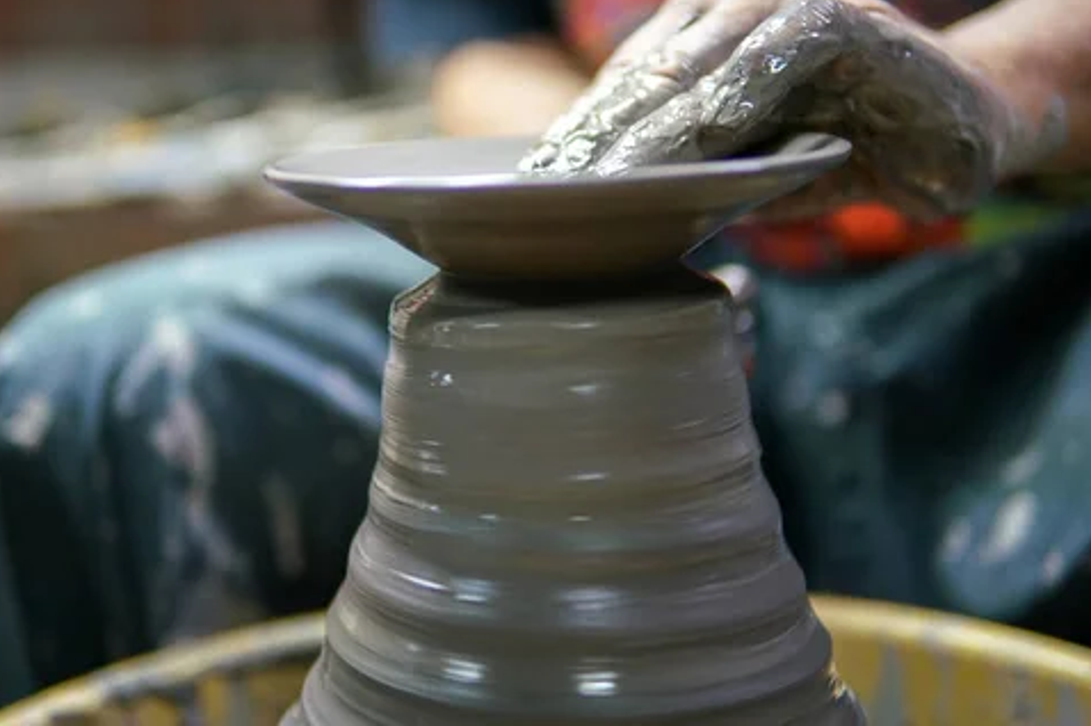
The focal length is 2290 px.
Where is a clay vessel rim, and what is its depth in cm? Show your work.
Position in the image: (507, 179)
Edge pixels: (265, 174), (845, 156)
Apparent size = √((845 - 265)² + (174 - 156)²) = 580 px
True size ≈ 18.0 cm
Distance from the camera = focal length × true size / apparent size = 2290 × 18.0 / 580 = 71.1 cm
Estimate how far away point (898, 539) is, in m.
0.970
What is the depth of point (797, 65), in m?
0.706
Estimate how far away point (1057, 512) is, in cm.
91.3
